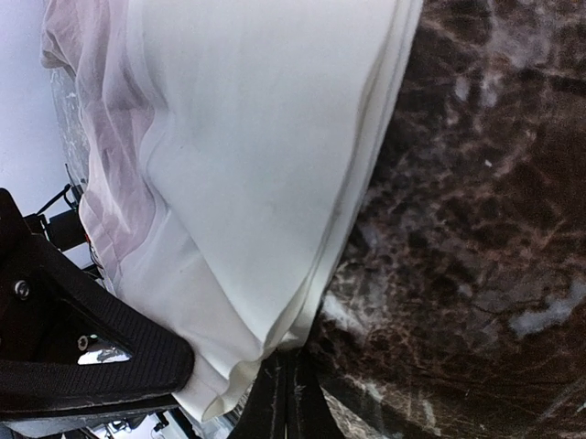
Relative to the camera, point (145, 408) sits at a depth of 7 cm.
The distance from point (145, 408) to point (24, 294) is 6 cm.
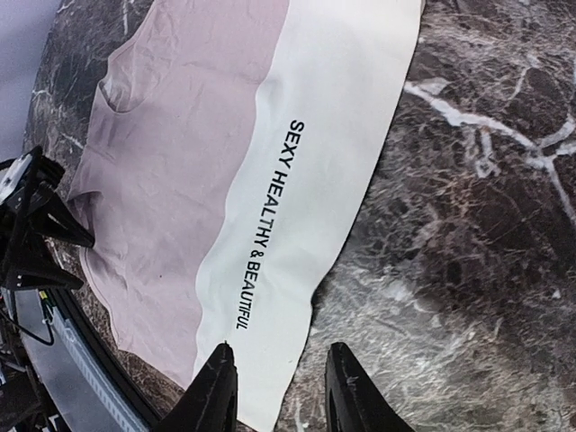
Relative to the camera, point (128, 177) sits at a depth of 24 cm.
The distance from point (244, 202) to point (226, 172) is 2 cm.
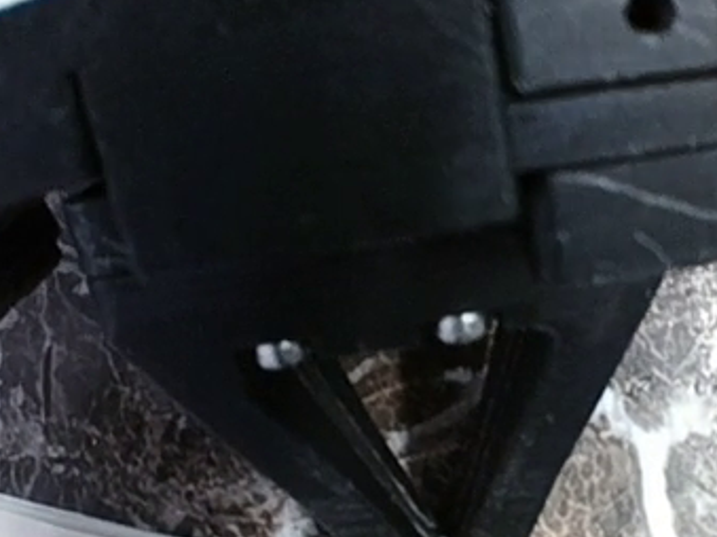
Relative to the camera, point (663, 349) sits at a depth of 13 cm.
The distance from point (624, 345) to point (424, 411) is 6 cm.
